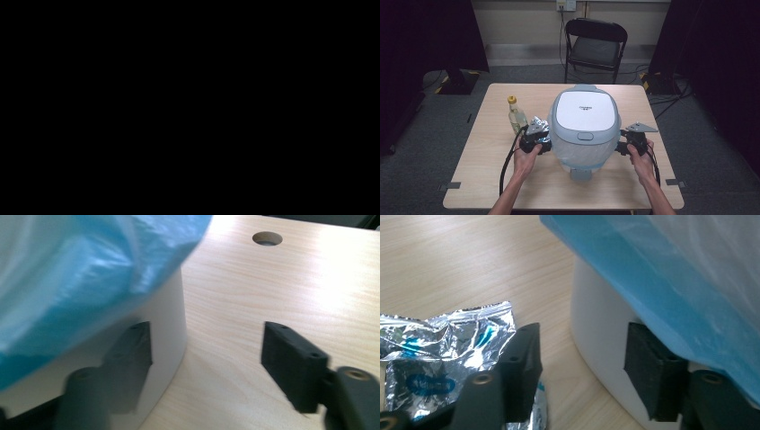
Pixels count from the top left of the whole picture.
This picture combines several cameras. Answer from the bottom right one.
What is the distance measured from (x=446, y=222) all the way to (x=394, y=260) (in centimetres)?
9.8

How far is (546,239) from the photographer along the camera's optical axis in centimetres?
30.7

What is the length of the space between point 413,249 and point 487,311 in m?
0.16

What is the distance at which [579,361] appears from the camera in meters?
0.19

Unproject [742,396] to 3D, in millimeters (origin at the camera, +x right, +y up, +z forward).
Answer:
(47, -20, 61)

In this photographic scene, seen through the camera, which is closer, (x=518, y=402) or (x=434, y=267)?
(x=518, y=402)

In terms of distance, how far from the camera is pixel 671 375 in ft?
0.24

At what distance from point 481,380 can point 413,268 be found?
0.24 m

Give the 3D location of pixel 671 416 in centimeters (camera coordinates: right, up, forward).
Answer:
(3.6, -3.3, 7.8)

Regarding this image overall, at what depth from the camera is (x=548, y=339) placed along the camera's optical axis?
0.658 feet

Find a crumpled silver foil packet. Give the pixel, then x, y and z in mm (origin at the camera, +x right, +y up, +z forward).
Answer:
[443, 342], at (-102, -16, 173)

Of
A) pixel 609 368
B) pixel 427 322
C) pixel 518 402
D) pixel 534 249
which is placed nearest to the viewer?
pixel 518 402

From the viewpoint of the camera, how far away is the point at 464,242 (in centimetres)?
28.5

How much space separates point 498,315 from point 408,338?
0.227 feet

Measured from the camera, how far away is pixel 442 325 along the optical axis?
17.6 cm

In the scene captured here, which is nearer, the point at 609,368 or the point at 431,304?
the point at 609,368

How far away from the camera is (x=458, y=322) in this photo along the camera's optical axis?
0.18 m

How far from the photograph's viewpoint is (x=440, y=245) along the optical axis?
275 mm

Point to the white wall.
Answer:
(601, 327)
